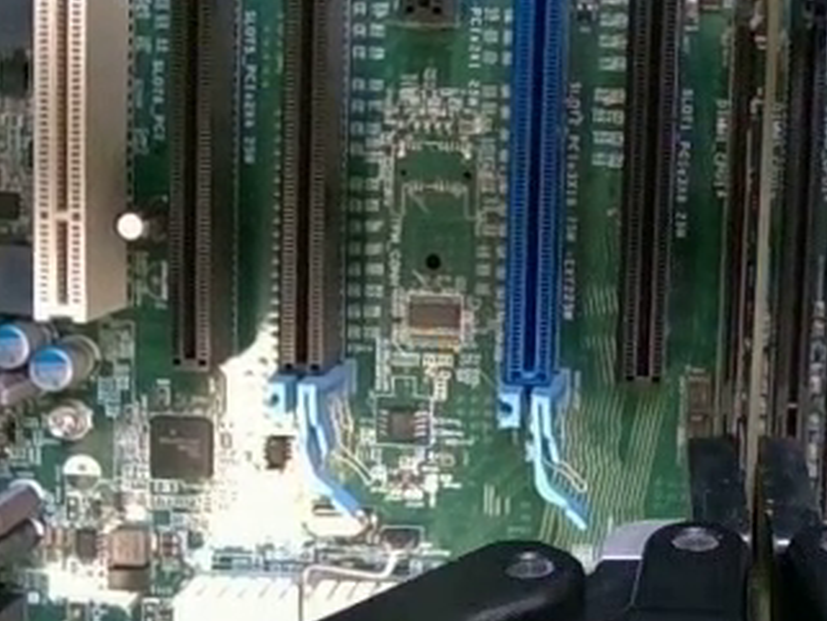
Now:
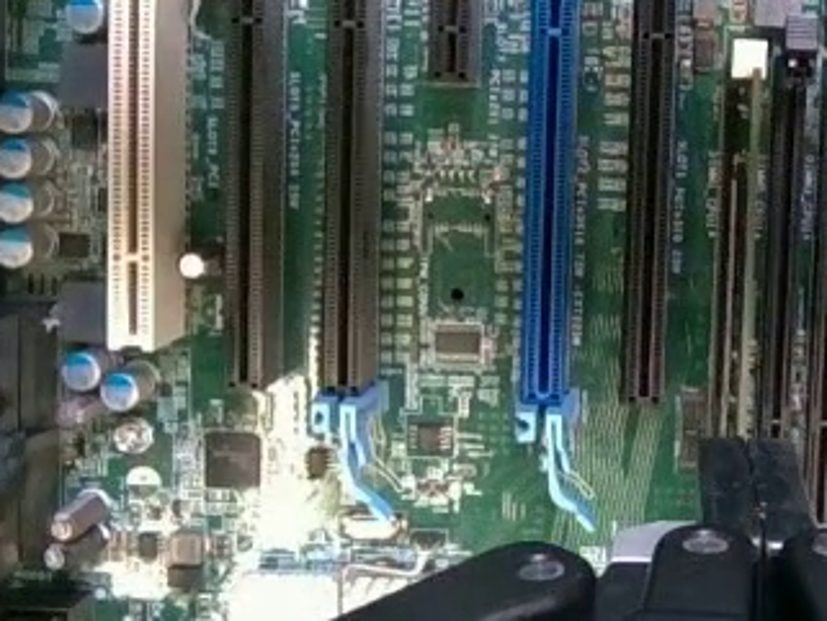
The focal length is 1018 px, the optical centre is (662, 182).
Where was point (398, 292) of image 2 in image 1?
[366, 259]
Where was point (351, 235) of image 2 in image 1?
[312, 193]
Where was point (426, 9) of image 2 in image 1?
out of view
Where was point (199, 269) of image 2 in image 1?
[138, 230]
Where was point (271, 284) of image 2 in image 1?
[222, 249]
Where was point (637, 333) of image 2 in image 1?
[636, 306]
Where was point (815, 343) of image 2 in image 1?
out of view
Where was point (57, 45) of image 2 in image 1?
out of view
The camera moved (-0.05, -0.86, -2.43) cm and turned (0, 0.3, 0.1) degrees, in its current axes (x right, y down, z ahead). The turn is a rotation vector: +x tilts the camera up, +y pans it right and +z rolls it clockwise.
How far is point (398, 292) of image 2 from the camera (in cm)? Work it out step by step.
Same point in image 1: (366, 259)
Lens distortion: small
With the camera's turn undone = (366, 259) rotated by (0, -0.3, -0.1) degrees = (360, 260)
Disparity in x = 360 - 398 = -38 px
Pixels from centre = 360 - 662 = -302 px
Depth = (focal length * move right - pixels from centre * move ahead) / disparity = (1018 * (-0.05) - (-302) * (-2.43)) / (-38) = (-50.9 - 733.86) / (-38) = -784.76 / (-38) = 20.7 cm
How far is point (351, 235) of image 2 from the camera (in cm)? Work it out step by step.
Same point in image 1: (312, 193)
Lens distortion: small
With the camera's turn undone = (312, 193) rotated by (0, -0.3, -0.1) degrees = (306, 194)
Disparity in x = 306 - 351 = -45 px
Pixels from centre = 306 - 662 = -356 px
Depth = (focal length * move right - pixels from centre * move ahead) / disparity = (1018 * (-0.05) - (-356) * (-2.43)) / (-45) = (-50.9 - 865.08) / (-45) = -915.98 / (-45) = 20.4 cm
